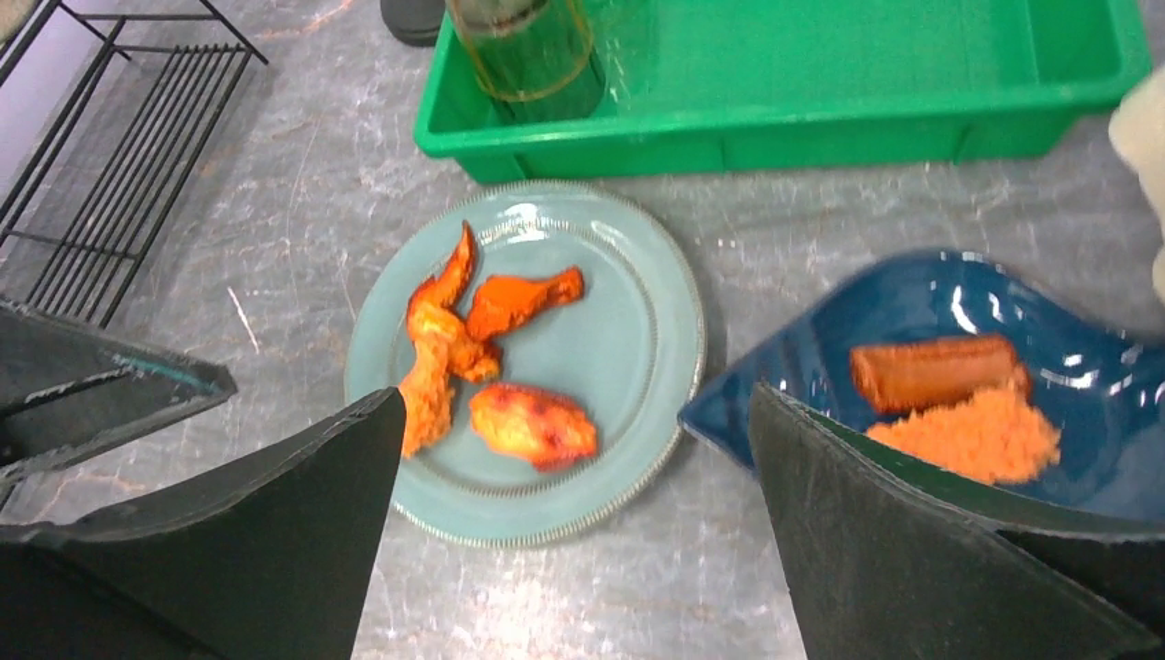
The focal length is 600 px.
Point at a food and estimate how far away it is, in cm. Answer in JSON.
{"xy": [532, 425], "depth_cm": 31.3}
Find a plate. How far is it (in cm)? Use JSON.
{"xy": [613, 349], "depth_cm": 33.5}
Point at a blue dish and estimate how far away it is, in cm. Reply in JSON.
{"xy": [932, 294], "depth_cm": 28.3}
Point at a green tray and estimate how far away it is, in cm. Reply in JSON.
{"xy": [759, 83], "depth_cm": 38.5}
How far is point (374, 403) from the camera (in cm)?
13.1
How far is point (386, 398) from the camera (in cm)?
13.8
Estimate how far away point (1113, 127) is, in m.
0.22
